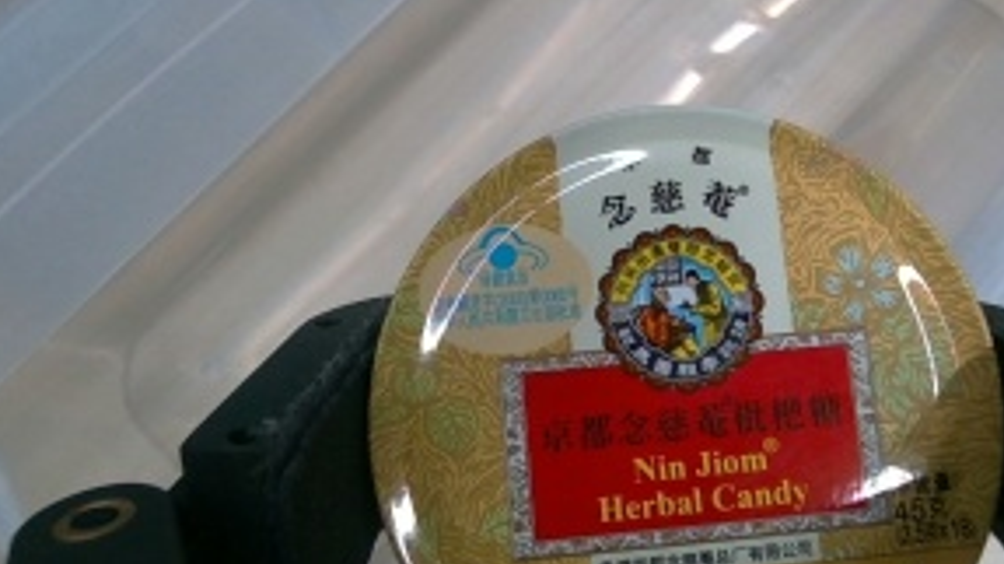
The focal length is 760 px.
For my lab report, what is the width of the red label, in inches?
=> 0.5 in
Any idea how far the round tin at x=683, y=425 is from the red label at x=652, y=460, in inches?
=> 0.2 in
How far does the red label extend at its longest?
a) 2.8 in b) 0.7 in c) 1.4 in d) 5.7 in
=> c
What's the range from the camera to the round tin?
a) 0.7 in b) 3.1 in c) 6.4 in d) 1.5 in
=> b
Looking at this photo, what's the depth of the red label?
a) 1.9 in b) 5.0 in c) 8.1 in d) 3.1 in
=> d
